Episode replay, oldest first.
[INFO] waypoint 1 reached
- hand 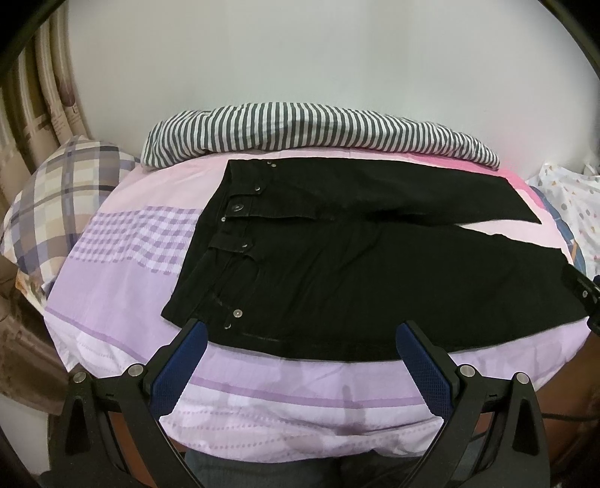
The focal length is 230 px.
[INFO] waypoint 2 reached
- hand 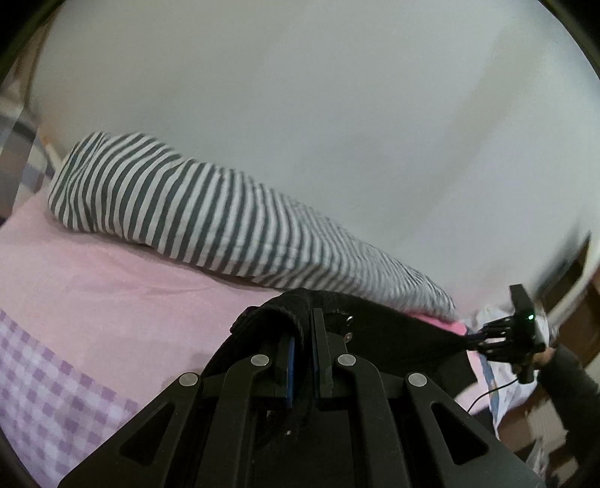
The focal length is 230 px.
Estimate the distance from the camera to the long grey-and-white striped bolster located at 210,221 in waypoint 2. roughly 24.9cm
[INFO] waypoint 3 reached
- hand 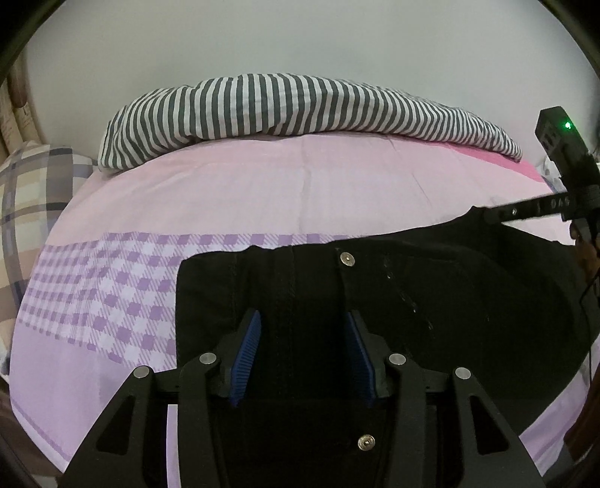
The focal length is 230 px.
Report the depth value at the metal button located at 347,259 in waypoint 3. roughly 13.9cm
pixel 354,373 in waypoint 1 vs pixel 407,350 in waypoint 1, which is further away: pixel 354,373 in waypoint 1
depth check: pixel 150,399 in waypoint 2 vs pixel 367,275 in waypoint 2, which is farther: pixel 367,275 in waypoint 2
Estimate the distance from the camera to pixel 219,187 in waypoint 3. roughly 24.9cm
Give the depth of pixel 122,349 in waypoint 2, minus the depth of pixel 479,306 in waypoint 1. -6.4cm
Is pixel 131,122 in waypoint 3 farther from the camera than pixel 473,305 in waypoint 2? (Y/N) N
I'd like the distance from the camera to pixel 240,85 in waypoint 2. roughly 29.7cm
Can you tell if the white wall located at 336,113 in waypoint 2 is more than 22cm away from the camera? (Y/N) Y
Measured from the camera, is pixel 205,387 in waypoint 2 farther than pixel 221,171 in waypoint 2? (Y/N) N
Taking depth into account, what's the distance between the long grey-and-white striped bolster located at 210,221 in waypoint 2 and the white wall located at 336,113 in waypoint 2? roughly 28.3cm
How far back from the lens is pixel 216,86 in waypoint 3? roughly 26.8cm
